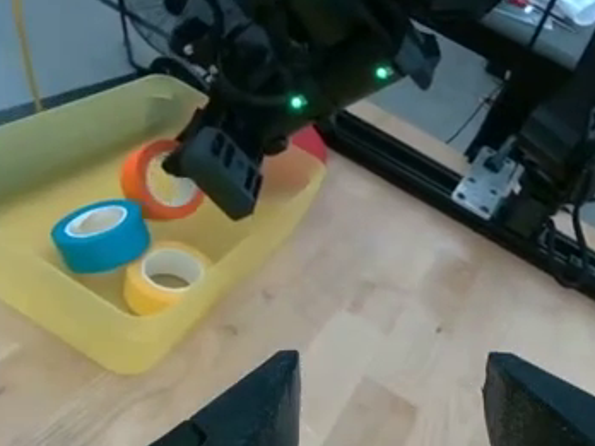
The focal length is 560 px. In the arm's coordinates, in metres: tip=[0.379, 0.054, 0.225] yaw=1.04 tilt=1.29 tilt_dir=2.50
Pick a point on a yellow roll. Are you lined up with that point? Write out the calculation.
Yellow roll: pixel (166, 275)
Where the gripper would land, going straight down: below the picture
Error right in the picture ≈ -0.067 m
Error up in the picture ≈ 0.239 m
Picture right, in the arm's axes = (cos(yaw), sin(yaw)) = (cos(1.04), sin(1.04)) = (0.506, 0.862)
Picture up, in the arm's axes = (-sin(yaw), cos(yaw)) = (-0.862, 0.506)
Move = error right × picture right + error up × picture up = -0.067 × (0.506, 0.862) + 0.239 × (-0.862, 0.506) = (-0.240, 0.063) m
Target = tip + move = (0.379, 0.054) + (-0.240, 0.063) = (0.139, 0.117) m
Length of the move = √((-0.240)² + 0.063²) = 0.248 m
Lined up (within 0.02 m)? 0.248 ≥ 0.02, so no
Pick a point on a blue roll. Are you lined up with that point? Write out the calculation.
Blue roll: pixel (101, 238)
Where the gripper would land, going straight down: below the picture
Error right in the picture ≈ -0.112 m
Error up in the picture ≈ 0.228 m
Picture right, in the arm's axes = (cos(yaw), sin(yaw)) = (cos(1.04), sin(1.04)) = (0.506, 0.862)
Picture up, in the arm's axes = (-sin(yaw), cos(yaw)) = (-0.862, 0.506)
Move = error right × picture right + error up × picture up = -0.112 × (0.506, 0.862) + 0.228 × (-0.862, 0.506) = (-0.253, 0.019) m
Target = tip + move = (0.379, 0.054) + (-0.253, 0.019) = (0.126, 0.073) m
Length of the move = √((-0.253)² + 0.019²) = 0.254 m
Lined up (within 0.02 m)? 0.254 ≥ 0.02, so no
